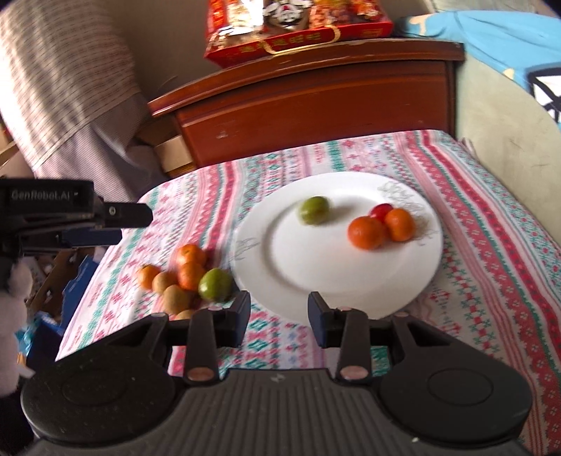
- Does the point at (281, 208) lie beyond 24 in of the camera?
- no
- How far is the point at (275, 281) from me, looking through this camera, in inches?
- 9.0 in
- Can you tell how far the point at (260, 350) is from the camera, in inches?
- 7.5 in
